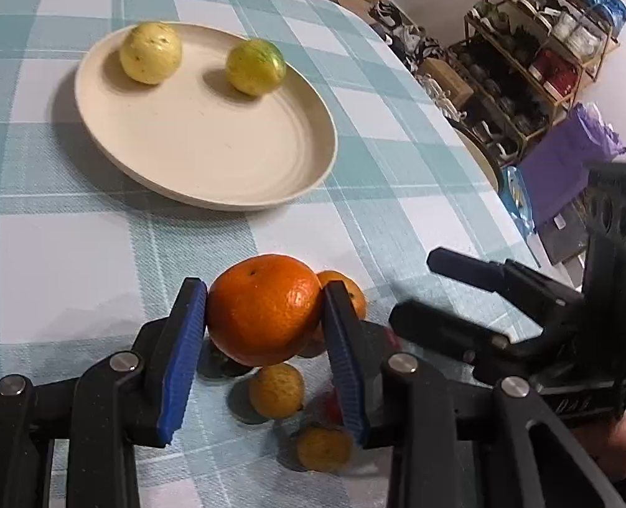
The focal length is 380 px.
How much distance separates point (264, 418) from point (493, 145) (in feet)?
6.290

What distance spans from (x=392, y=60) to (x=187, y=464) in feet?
2.051

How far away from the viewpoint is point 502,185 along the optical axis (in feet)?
3.212

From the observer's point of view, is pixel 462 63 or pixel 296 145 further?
pixel 462 63

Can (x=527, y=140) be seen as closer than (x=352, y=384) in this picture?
No

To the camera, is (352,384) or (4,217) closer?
(352,384)

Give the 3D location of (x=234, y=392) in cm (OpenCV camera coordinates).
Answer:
(-4.2, 8.0, 20.5)

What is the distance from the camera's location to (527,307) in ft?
0.755

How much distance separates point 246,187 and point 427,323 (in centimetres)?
17.0

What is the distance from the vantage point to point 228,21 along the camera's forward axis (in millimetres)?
406

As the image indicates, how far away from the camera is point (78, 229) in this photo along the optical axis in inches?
7.88

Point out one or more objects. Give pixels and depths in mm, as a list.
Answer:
- shoe rack (536,62): 1457 mm
- cream plate (212,155): 278 mm
- yellow fruit (151,53): 243 mm
- yellow-green fruit (256,66): 298 mm

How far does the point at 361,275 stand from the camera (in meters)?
0.299

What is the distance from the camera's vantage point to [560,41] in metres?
1.275

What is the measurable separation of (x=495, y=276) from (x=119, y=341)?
0.801 ft

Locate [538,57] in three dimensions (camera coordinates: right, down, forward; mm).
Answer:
(1140, -879, 1447)

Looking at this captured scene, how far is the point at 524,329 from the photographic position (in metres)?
0.374

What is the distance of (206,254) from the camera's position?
240mm
